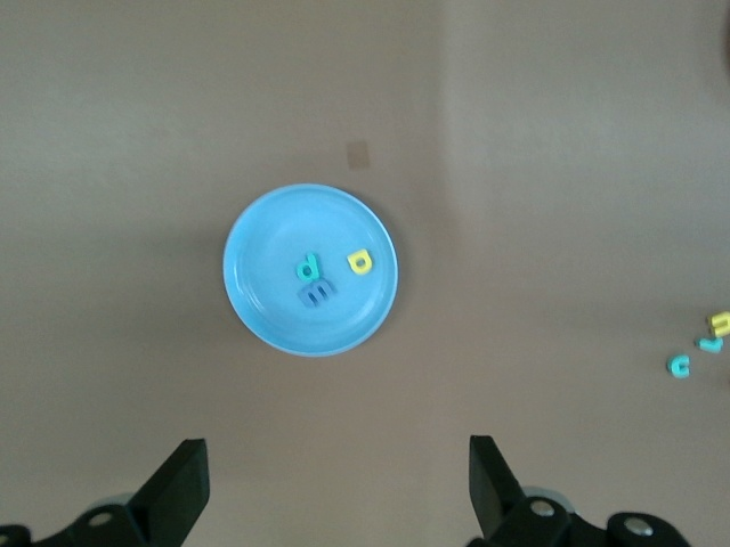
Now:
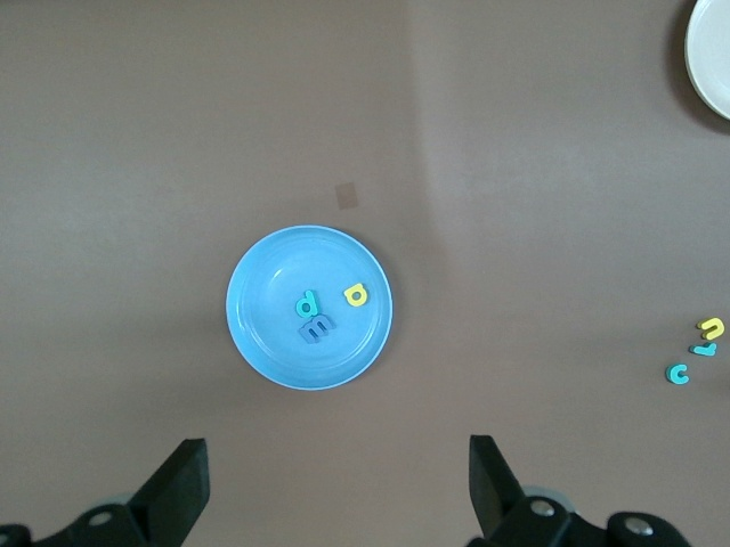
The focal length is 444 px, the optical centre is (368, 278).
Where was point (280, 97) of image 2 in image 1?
[291, 36]
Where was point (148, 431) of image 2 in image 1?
[139, 382]
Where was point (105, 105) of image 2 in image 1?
[93, 28]
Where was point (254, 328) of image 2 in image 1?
[252, 288]
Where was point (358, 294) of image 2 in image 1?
[363, 261]
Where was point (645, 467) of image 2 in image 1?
[631, 451]
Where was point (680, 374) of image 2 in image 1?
[681, 365]
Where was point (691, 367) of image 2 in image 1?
[694, 360]
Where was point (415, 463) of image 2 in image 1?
[407, 431]
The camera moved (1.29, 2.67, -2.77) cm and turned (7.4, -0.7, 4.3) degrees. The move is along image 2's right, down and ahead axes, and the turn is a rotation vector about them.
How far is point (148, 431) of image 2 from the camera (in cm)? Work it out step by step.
In image 1: (139, 382)
Lens distortion: small
Without the rotation = (139, 382) rotated by (-7.4, 0.7, -4.3) degrees = (147, 461)
Disparity in y = 461 - 431 = 30 px
Pixels from centre = 461 - 278 = 183 px
Depth = (focal length * move down - pixels from centre * move ahead) / disparity = (444 * 2.67 - 183 * (-2.77)) / 30 = (1185.48 - (-506.91)) / 30 = 1692.39 / 30 = 56.4 cm
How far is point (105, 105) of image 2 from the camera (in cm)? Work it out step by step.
In image 1: (93, 28)
Lens distortion: small
Without the rotation = (93, 28) rotated by (-7.4, 0.7, -4.3) degrees = (101, 119)
Disparity in y = 119 - 105 = 14 px
Pixels from centre = 119 - 278 = -159 px
Depth = (focal length * move down - pixels from centre * move ahead) / disparity = (444 * 2.67 - (-159) * (-2.77)) / 14 = (1185.48 - 440.43) / 14 = 745.05 / 14 = 53.2 cm
